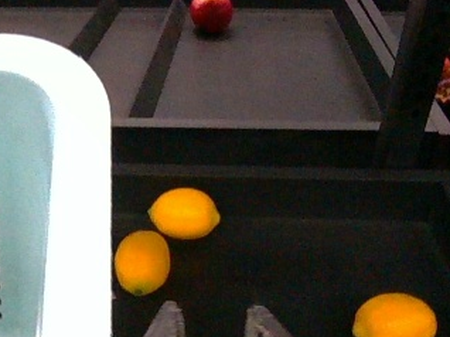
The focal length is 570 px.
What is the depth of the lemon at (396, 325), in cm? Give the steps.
Real size ≈ 8.3 cm
Edges: (354, 325), (436, 325)
Apparent size = 436 - 354 = 82 px
Depth = focal length × real size / apparent size = 570 × 8.3 / 82 = 57.7 cm
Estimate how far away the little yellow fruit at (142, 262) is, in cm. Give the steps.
Real size ≈ 7.9 cm
Edges: (142, 231), (142, 295)
Apparent size = 295 - 231 = 64 px
Depth = focal length × real size / apparent size = 570 × 7.9 / 64 = 70.4 cm
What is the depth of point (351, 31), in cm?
119.1
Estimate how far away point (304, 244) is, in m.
0.738
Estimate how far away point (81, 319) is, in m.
0.148
